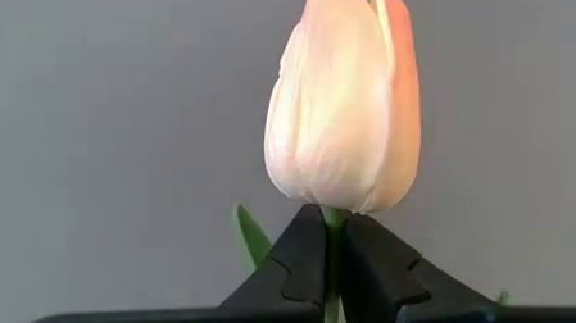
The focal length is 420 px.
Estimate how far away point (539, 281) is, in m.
0.165
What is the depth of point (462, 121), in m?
0.153
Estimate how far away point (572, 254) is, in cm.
16.5
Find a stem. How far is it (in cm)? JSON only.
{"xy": [334, 214], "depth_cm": 9.5}
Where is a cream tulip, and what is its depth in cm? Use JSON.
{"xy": [341, 132], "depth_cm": 8.5}
